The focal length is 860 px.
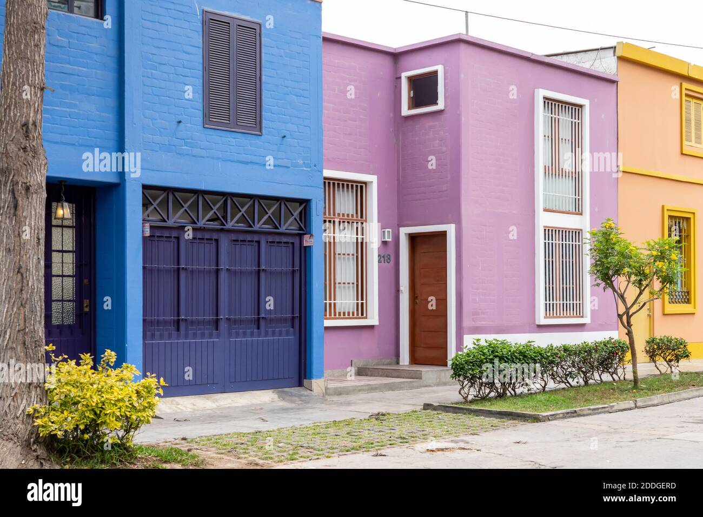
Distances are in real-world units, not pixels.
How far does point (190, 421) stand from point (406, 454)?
11.5 feet

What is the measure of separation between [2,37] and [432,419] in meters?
7.25

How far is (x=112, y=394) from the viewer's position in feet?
25.8

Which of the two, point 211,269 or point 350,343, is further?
point 350,343

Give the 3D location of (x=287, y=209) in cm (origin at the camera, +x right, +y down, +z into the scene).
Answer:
(-102, -79, 1376)

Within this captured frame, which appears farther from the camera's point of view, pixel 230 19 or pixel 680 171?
pixel 680 171

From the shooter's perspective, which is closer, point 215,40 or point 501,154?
point 215,40

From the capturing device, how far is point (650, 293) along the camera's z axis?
562 inches

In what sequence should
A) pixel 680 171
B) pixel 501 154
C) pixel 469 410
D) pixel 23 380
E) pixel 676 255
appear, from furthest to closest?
pixel 680 171
pixel 501 154
pixel 676 255
pixel 469 410
pixel 23 380

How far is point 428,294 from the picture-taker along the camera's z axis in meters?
17.0

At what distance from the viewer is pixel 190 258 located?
1252 centimetres

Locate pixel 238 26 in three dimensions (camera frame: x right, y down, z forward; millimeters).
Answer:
(-1704, -3493, 12984)

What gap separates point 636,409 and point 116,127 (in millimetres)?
8406

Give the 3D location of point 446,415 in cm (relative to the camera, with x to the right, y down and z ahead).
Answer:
(130, 213, 1173)

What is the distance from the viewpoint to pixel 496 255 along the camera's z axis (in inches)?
671

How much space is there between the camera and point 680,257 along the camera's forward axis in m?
14.9

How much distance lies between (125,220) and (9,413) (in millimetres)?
4447

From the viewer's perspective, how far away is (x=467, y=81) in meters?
16.6

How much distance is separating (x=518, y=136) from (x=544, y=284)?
3098mm

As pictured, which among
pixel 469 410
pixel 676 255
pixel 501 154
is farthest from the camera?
pixel 501 154

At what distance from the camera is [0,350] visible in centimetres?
766

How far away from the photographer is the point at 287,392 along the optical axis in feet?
44.0

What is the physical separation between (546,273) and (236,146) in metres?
8.02
